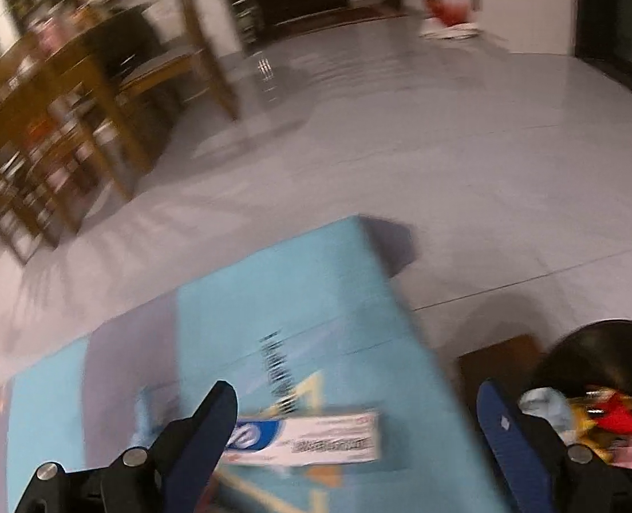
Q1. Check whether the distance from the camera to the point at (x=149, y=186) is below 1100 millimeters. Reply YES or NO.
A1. NO.

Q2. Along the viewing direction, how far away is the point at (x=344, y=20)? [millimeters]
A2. 2886 millimeters.

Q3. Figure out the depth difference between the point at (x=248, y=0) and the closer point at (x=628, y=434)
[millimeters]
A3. 2597 millimeters.

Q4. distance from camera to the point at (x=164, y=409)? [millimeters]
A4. 336 millimeters.

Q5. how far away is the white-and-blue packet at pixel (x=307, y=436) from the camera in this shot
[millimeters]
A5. 260 millimeters.

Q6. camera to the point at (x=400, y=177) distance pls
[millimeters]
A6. 1004 millimeters.

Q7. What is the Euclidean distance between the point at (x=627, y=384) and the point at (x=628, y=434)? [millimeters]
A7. 57 millimeters.

